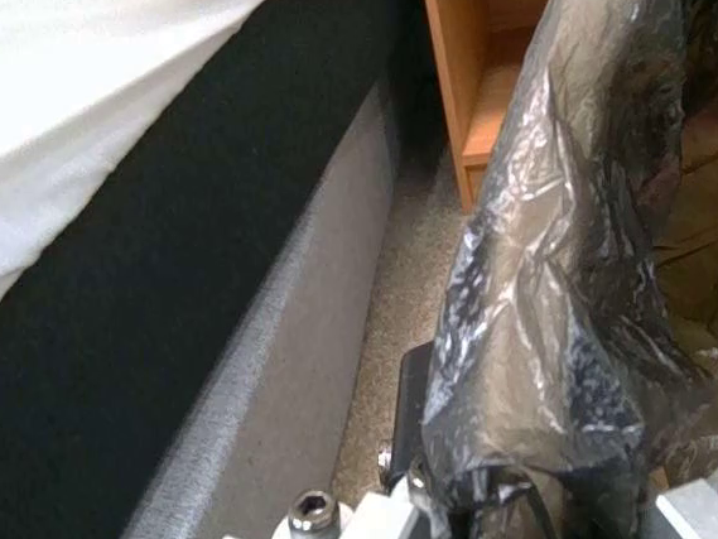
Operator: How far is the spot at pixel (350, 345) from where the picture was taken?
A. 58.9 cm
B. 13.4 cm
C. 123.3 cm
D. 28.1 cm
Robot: A
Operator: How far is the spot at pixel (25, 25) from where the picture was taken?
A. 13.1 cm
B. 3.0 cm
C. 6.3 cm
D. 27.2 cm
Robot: D
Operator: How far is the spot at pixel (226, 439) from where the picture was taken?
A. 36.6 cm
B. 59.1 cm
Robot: A
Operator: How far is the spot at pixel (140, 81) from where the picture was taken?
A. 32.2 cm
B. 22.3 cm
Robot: A
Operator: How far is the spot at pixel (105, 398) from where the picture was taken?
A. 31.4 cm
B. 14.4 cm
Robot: A
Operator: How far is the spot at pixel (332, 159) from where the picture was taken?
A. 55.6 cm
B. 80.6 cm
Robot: A
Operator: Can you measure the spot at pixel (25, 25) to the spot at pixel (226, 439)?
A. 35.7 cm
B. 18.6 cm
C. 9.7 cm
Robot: B
